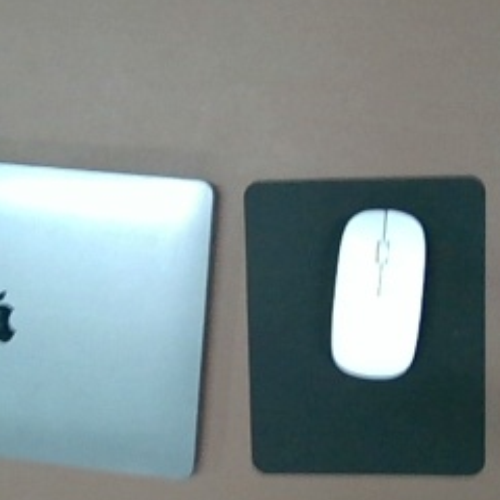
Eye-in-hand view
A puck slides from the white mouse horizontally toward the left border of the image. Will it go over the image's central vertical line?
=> yes
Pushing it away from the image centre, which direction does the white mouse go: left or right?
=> right
